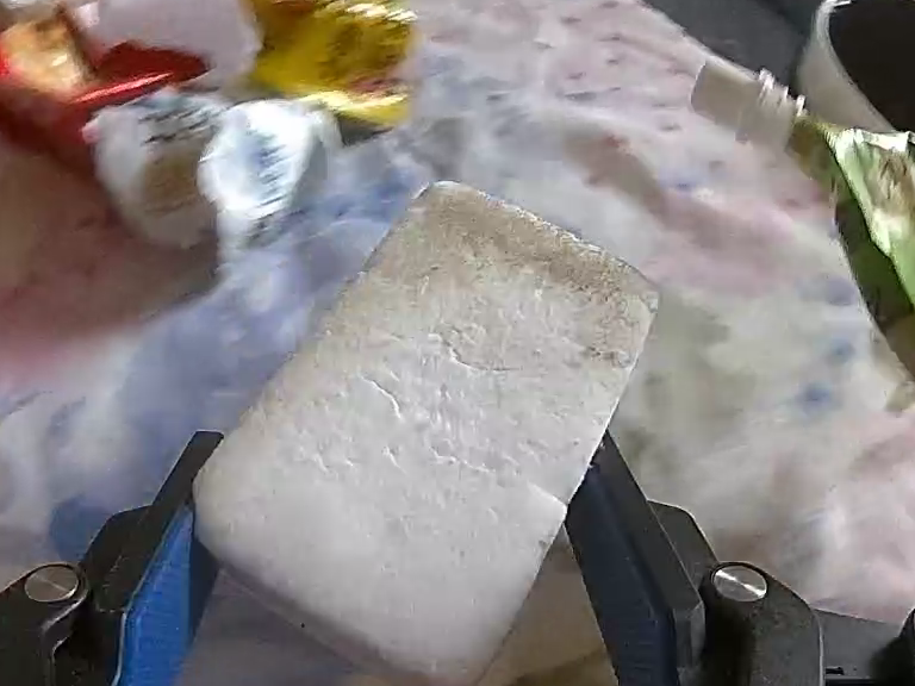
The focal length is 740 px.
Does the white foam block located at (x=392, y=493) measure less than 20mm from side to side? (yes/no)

No

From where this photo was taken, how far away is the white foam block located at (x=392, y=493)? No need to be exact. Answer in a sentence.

Seen from the camera, the white foam block located at (x=392, y=493) lies at a depth of 4in.

